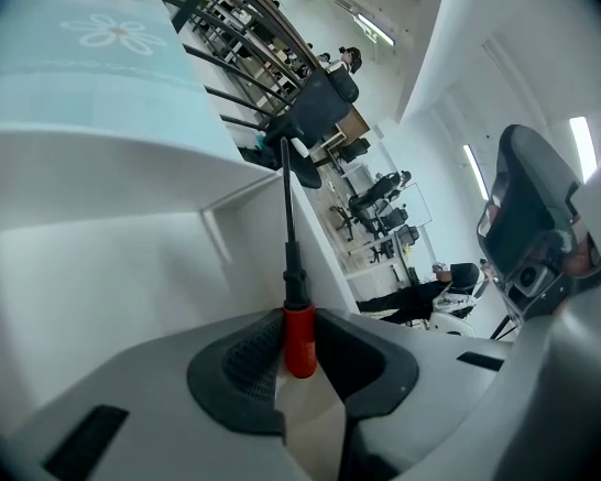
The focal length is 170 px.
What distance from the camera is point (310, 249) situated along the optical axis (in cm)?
10.7

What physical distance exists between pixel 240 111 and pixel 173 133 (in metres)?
2.151

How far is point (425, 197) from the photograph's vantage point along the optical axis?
4.081 metres

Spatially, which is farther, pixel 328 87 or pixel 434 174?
pixel 434 174

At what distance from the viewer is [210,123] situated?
0.146 meters

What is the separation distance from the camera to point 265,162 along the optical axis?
1438 mm

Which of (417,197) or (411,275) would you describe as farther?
(417,197)

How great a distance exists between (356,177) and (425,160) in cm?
209.1

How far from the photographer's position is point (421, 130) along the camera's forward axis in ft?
11.432

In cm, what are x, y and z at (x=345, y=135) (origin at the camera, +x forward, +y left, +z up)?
(437.6, -134.8, 311.4)

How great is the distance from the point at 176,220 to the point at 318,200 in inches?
100.80

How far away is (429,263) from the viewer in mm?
4555

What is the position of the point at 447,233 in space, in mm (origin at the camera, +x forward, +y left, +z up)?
(4117, -4440, 145)

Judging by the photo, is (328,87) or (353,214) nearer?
(328,87)

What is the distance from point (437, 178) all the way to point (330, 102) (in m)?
4.552

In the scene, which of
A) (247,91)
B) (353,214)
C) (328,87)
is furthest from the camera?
(353,214)

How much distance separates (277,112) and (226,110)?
1.893ft

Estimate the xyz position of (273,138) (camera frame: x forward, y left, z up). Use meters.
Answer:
(1.011, 0.182, 0.697)

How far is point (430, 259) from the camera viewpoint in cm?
451.0

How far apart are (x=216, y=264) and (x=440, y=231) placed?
5924 mm

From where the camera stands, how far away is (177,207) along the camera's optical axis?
0.089 meters

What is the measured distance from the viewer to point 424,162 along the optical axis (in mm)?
3775

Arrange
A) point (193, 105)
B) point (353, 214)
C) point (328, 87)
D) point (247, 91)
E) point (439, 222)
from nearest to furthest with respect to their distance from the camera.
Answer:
1. point (193, 105)
2. point (328, 87)
3. point (247, 91)
4. point (353, 214)
5. point (439, 222)
